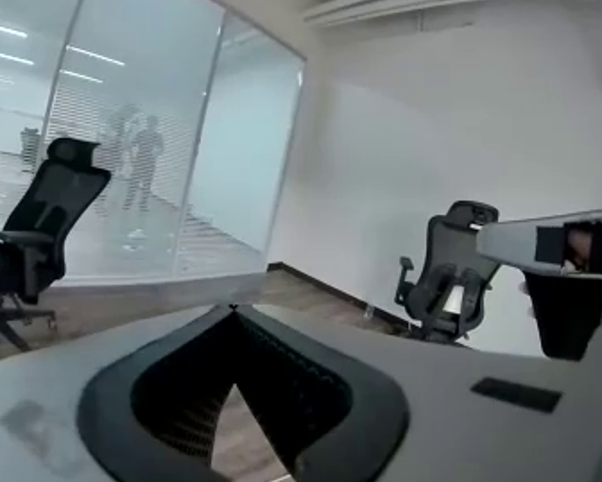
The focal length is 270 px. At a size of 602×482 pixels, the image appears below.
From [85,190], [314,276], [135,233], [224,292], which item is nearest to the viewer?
[85,190]

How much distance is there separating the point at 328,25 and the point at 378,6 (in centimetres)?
67.5

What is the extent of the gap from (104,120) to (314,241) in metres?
2.227

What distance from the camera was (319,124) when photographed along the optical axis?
276.8 cm

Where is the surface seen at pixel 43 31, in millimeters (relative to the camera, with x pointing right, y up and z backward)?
(-1401, 1134, -759)

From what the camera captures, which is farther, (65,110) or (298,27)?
(298,27)

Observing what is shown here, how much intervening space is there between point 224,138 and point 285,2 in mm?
1554

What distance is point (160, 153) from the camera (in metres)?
1.649

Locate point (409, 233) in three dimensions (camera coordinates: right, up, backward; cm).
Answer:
(92.7, 4.0, -238.0)

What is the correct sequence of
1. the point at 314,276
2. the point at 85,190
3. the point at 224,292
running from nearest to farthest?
the point at 85,190
the point at 224,292
the point at 314,276

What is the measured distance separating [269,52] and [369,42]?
1.099 m

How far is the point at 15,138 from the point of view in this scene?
0.892 metres

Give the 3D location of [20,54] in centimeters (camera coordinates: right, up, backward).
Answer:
(-149.7, 96.1, -72.0)

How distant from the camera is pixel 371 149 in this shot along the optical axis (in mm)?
2497

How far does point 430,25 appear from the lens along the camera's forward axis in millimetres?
2008

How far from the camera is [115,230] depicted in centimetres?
158.5

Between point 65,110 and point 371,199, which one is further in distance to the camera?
point 371,199

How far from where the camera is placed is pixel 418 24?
2065 mm

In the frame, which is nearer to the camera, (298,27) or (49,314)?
(49,314)

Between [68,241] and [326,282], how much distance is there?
2297 millimetres

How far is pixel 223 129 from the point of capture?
6.525 ft

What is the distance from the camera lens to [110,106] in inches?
49.55

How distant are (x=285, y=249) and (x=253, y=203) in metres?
0.774
